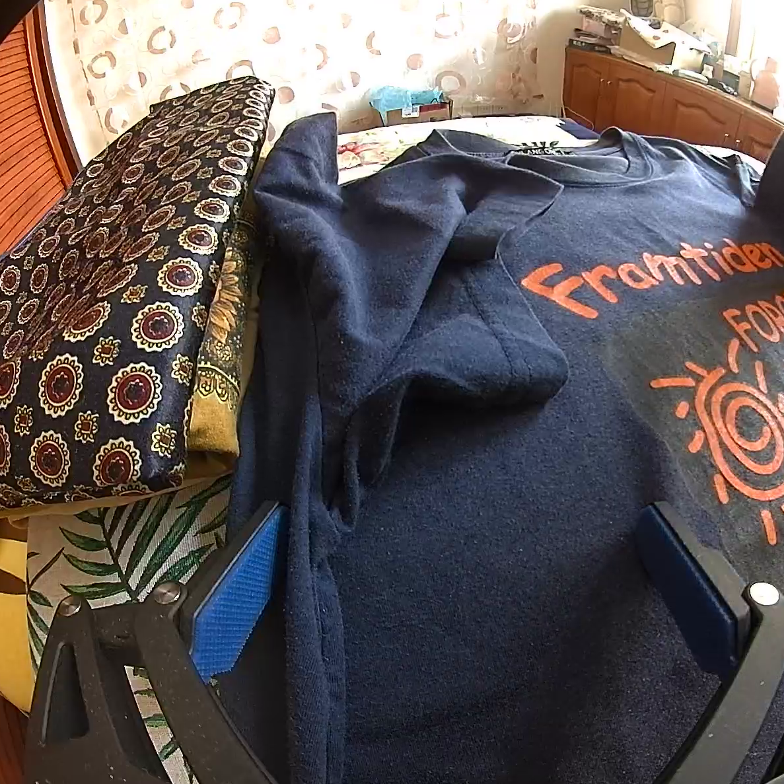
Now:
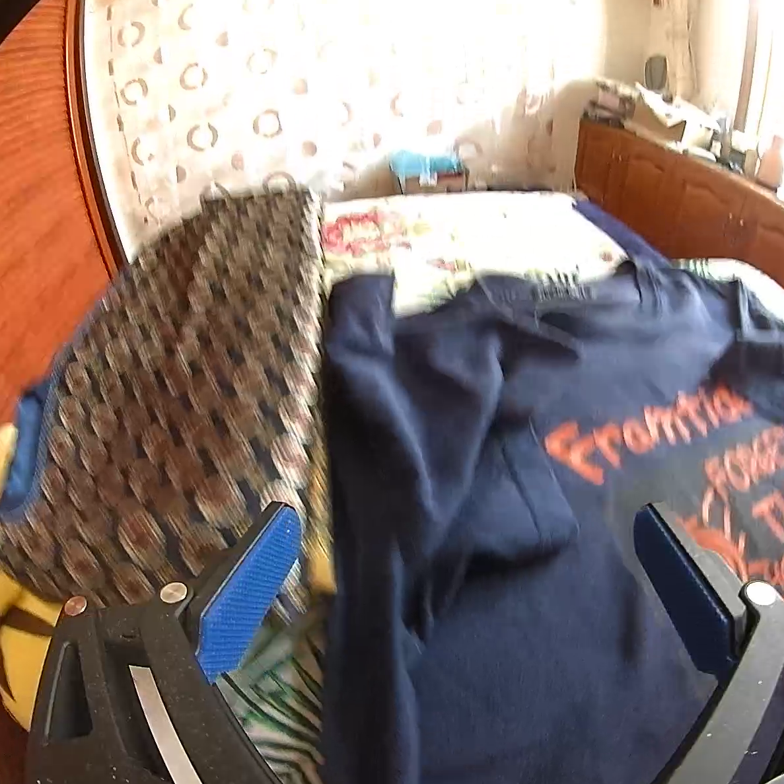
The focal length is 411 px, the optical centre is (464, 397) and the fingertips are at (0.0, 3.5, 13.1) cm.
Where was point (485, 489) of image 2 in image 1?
[438, 318]
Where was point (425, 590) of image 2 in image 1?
[349, 448]
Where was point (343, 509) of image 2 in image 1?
[262, 362]
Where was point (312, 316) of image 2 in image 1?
[242, 164]
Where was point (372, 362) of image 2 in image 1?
[306, 203]
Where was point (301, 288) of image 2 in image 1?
[234, 145]
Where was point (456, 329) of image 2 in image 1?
[409, 170]
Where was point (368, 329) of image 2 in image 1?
[305, 173]
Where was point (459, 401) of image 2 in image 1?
[409, 234]
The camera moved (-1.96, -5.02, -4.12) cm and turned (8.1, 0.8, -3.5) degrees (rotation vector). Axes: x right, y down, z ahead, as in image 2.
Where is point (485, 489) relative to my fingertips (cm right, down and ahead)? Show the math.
Match in image 1: (438, 318)
Lens distortion: small
With the camera's turn undone = (438, 318) rotated by (-8.1, -0.8, 3.5) degrees = (436, 375)
Shift in y = 375 - 489 = -114 px
Pixels from centre = 375 - 397 = -22 px
Depth = (focal length × move down - pixels from centre × move ahead) / shift = (411 × (-5.02) - (-22) × (-4.12)) / (-114) = (-2063.22 - 90.64) / (-114) = -2153.86 / (-114) = 18.9 cm
Right of the camera = (x - centre x) × depth / focal length = (485 - 464) × 18.9 / 411 = 1.0 cm
Down from the camera = (y - centre y) × depth / focal length = (489 - 397) × 18.9 / 411 = 4.2 cm
Offset = (right, down, depth) - fingertips = (1.0, 4.2, 18.9) - (0.0, 3.5, 13.1) = (1.0, 0.7, 5.8) cm
Between the fingers? no
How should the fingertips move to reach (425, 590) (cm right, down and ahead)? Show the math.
Match in image 1: (349, 448)
Lens distortion: too large to triangulate
Depth ≈ 15.2 cm
Right of the camera ≈ -1.6 cm
Down from the camera ≈ 7.8 cm
Offset = (right, down, depth) - fingertips = (-1.6, 7.8, 15.2) - (0.0, 3.5, 13.1) = (-1.6, 4.3, 2.1) cm
Between the fingers? no
